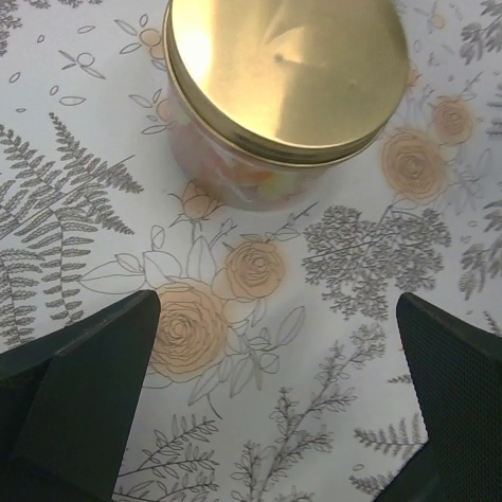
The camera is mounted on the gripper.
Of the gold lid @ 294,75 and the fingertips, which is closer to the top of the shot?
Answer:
the gold lid @ 294,75
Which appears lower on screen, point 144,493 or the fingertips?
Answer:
point 144,493
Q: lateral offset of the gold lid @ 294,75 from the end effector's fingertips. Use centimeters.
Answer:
right 0.6
